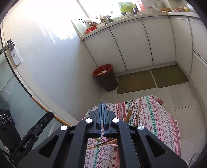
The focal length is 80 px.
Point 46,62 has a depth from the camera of 49.2 cm.
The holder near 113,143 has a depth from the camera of 27.1 cm.
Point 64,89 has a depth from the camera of 62.9 cm.
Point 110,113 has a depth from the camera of 9.1 cm.
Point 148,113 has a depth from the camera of 37.9 cm.
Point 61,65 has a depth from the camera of 63.3 cm.
